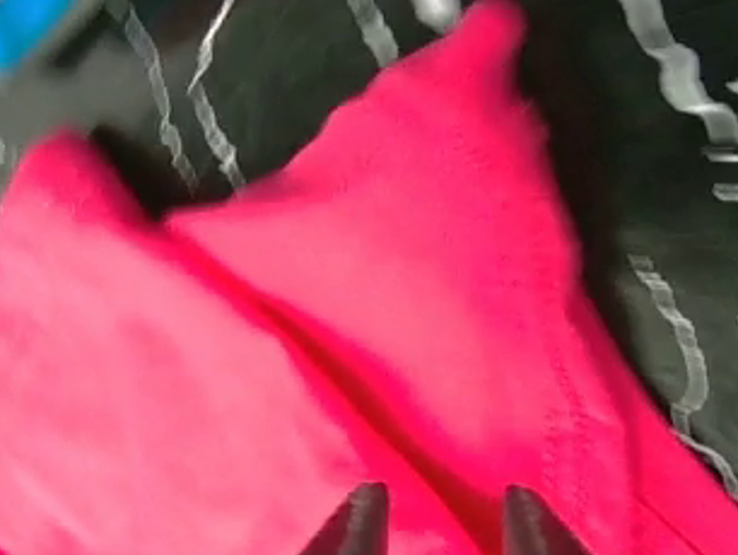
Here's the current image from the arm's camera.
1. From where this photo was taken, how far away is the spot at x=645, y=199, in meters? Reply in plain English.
In this image, the depth of the spot at x=645, y=199 is roughly 0.20 m.
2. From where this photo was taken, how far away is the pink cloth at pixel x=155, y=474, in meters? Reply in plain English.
In this image, the depth of the pink cloth at pixel x=155, y=474 is roughly 0.26 m.
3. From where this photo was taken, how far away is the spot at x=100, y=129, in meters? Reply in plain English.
In this image, the depth of the spot at x=100, y=129 is roughly 0.25 m.
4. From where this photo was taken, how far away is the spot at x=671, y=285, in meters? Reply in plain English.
In this image, the depth of the spot at x=671, y=285 is roughly 0.20 m.
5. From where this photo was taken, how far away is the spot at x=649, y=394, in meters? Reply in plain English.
In this image, the depth of the spot at x=649, y=394 is roughly 0.21 m.
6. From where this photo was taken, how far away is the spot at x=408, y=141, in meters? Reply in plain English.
In this image, the depth of the spot at x=408, y=141 is roughly 0.19 m.
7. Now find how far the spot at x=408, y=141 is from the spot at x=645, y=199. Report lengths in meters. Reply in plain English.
Taking depth into account, the spot at x=645, y=199 and the spot at x=408, y=141 are 0.05 m apart.
